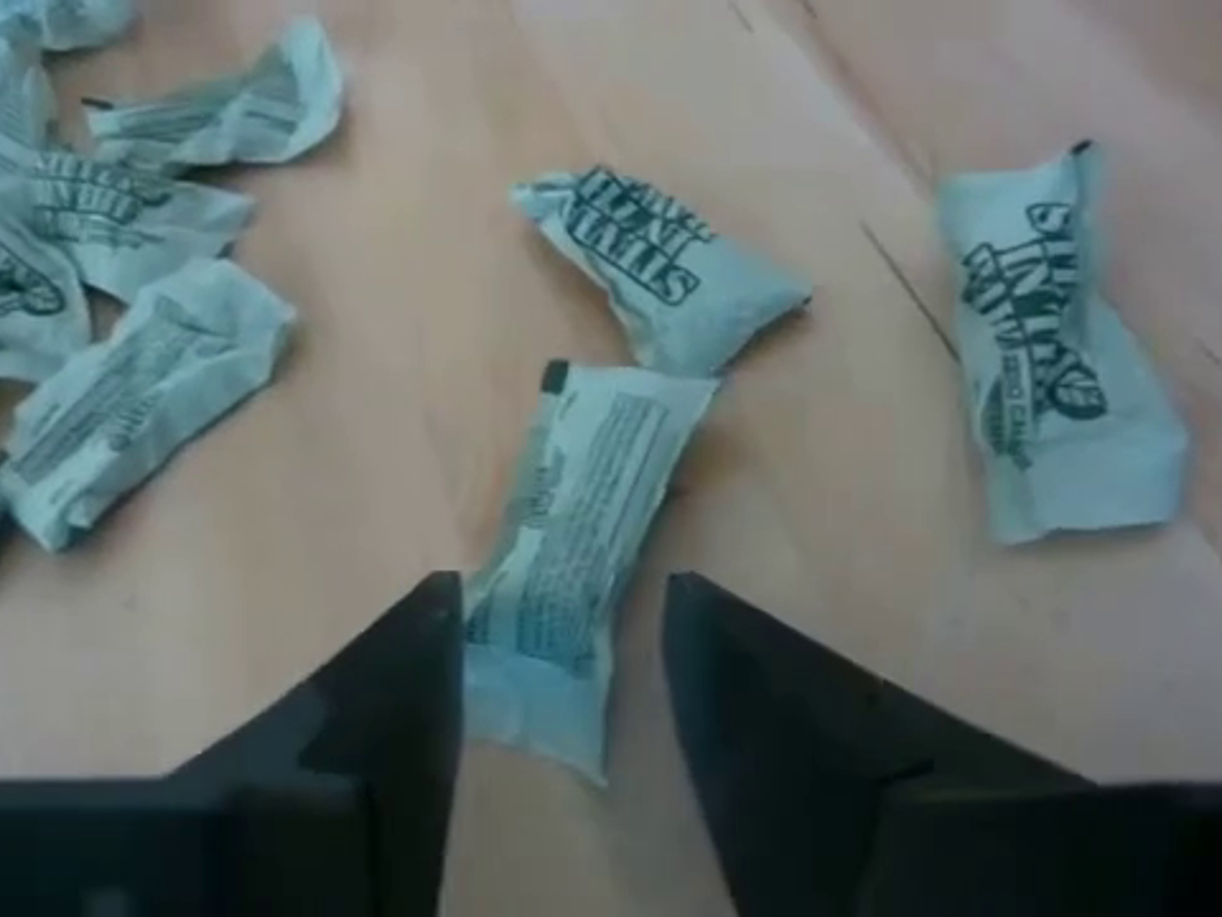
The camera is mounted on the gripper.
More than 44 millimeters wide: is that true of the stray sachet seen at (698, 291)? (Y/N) N
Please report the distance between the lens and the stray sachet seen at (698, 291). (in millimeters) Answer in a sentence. The distance between the lens and the stray sachet seen at (698, 291) is 124 millimeters.
